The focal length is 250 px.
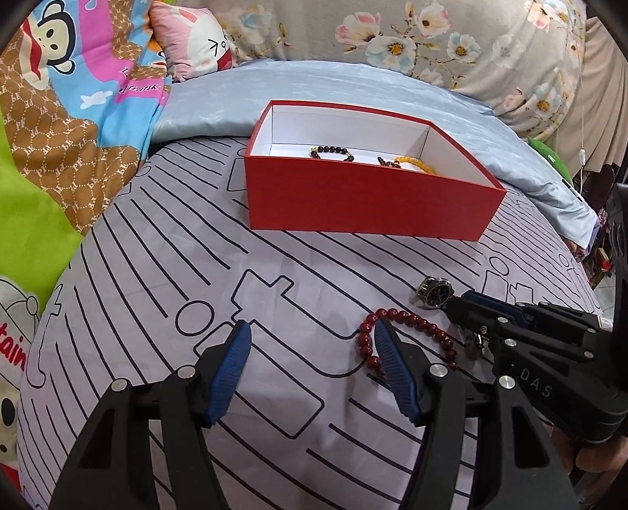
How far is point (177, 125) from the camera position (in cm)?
29.0

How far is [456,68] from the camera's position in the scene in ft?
2.500

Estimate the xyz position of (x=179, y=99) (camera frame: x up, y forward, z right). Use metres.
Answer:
(0.321, 0.381, -0.273)

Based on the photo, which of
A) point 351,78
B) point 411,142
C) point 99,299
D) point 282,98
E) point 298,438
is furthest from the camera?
point 351,78

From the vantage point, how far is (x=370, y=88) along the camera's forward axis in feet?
1.924

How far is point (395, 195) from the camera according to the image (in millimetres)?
178

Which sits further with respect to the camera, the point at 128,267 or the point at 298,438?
the point at 128,267

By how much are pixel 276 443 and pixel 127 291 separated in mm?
143

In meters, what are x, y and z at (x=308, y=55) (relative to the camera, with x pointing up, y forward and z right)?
(0.856, 0.813, -0.019)

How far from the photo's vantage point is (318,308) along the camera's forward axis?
15.7cm

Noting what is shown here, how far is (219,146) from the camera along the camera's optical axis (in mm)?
303

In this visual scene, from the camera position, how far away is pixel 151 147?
0.301m

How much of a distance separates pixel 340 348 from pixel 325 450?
0.204ft

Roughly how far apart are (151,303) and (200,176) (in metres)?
0.164

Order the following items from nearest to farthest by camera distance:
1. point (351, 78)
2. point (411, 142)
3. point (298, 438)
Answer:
point (298, 438), point (411, 142), point (351, 78)

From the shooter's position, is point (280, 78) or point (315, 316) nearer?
point (315, 316)

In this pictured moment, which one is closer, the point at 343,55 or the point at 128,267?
the point at 128,267

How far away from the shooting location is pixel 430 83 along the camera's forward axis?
2.845ft

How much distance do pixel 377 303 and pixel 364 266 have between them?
32mm

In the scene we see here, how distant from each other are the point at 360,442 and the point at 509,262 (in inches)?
9.05

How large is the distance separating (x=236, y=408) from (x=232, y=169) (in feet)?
0.787

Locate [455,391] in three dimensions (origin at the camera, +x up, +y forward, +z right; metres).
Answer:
(-0.043, 0.061, 0.045)

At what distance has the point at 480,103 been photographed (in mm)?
833
